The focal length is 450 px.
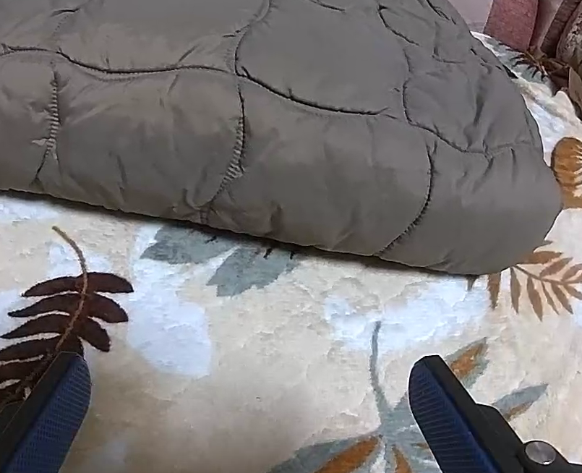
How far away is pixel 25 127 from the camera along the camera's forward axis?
19.6 centimetres

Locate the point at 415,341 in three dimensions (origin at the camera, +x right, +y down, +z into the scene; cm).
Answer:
(6.9, 5.7, 23.5)

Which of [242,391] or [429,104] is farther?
[429,104]

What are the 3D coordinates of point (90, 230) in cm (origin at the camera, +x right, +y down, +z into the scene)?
(-11.7, -0.4, 24.1)

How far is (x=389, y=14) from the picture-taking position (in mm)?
296

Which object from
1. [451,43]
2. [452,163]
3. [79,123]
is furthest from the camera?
[451,43]

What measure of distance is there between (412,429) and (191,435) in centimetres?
10.5

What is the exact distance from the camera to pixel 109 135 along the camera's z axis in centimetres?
20.0

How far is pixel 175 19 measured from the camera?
0.692 ft

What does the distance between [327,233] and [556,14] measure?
0.617 metres

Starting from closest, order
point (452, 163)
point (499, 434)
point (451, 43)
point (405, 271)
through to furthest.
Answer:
point (499, 434) → point (452, 163) → point (405, 271) → point (451, 43)

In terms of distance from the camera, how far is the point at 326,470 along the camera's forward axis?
17.9 centimetres

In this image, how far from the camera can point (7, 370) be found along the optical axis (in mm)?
172

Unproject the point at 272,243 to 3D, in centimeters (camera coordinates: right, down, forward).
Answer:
(-1.1, 0.4, 26.5)

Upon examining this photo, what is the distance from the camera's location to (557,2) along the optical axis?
534 millimetres

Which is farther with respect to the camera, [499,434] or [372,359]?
[372,359]

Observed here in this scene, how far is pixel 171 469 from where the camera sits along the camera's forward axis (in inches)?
6.50

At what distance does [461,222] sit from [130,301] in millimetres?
179

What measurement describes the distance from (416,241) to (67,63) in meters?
0.206

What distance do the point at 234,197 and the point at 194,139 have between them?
0.035 metres

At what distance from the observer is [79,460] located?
15.7cm

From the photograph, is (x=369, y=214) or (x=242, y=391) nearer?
(x=242, y=391)

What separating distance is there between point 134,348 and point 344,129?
147mm
